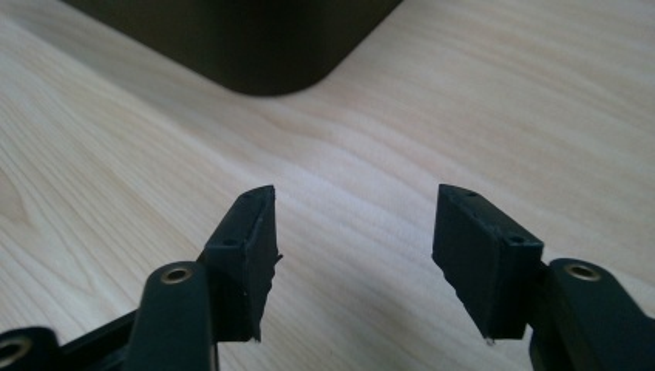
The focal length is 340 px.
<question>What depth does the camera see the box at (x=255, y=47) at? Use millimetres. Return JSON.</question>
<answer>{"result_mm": 156}</answer>
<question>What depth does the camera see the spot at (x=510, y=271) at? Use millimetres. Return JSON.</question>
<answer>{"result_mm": 69}</answer>
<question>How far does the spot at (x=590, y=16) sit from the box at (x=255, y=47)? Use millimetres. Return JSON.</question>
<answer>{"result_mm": 218}</answer>
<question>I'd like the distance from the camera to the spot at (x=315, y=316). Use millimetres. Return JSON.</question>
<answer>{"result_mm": 126}</answer>
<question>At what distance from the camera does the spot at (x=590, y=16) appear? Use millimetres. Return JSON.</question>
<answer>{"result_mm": 217}</answer>
